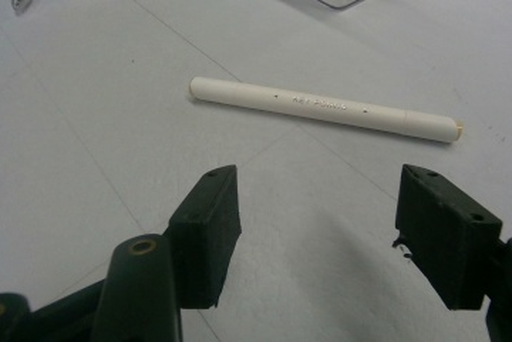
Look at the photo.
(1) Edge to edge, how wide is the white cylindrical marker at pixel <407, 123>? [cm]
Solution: approx. 1.3 centimeters
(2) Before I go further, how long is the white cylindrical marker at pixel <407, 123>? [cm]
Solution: approx. 14.4 centimeters
